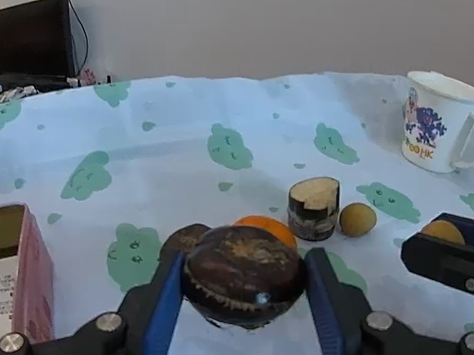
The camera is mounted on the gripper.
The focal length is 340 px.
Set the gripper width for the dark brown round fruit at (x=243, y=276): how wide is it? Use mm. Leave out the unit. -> 40
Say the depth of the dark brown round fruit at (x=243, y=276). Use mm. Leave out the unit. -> 104
